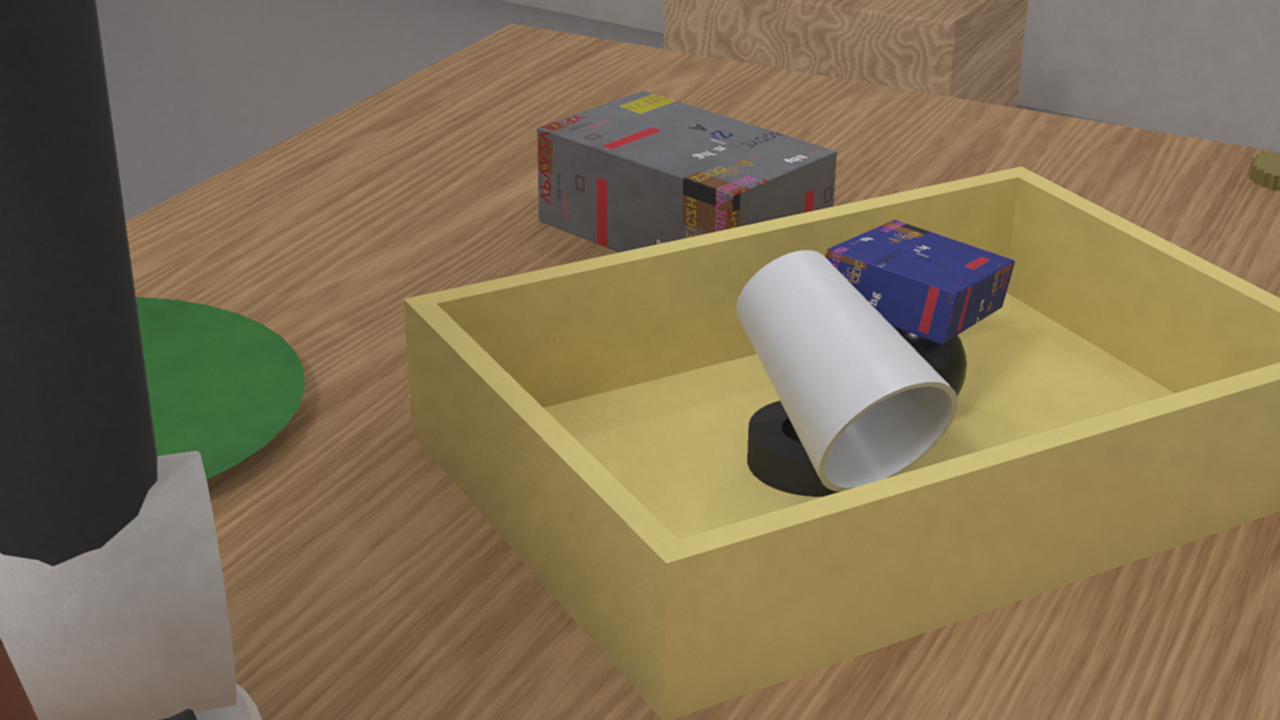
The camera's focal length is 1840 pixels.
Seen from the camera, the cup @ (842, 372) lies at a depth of 81.8 cm.
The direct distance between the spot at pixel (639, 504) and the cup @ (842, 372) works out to 13.6 cm.
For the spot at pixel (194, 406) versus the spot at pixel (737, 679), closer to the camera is the spot at pixel (737, 679).
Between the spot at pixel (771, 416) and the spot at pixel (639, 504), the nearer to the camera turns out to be the spot at pixel (639, 504).
